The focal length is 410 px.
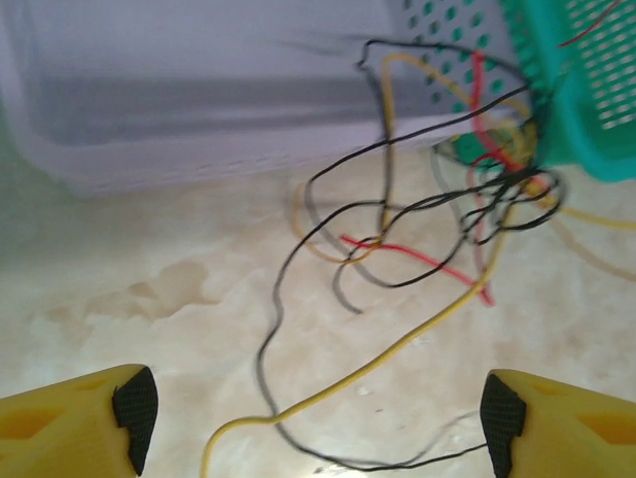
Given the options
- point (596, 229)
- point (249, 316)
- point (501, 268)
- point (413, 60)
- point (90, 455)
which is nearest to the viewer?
point (90, 455)

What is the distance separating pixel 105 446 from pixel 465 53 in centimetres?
27.9

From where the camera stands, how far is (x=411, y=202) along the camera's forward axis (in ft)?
0.953

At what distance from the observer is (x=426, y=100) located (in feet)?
0.971

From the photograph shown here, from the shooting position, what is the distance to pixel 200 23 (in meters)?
0.239

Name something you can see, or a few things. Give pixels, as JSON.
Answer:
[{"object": "cables", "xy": [518, 178]}]

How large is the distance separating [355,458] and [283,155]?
0.604 feet

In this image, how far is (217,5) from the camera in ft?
0.805

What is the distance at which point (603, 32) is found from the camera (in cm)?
38.7

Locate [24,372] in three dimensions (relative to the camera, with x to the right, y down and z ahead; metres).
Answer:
(-0.130, 0.059, 0.176)

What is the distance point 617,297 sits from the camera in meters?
0.386

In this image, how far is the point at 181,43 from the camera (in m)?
0.231

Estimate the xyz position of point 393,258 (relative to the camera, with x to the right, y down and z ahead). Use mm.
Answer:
(51, 13, 276)

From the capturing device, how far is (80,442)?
67mm

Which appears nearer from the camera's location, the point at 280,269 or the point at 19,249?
the point at 19,249

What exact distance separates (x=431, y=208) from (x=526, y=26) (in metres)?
0.127

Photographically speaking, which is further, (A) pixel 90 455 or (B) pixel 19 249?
(B) pixel 19 249

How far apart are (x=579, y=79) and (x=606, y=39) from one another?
1.52 inches
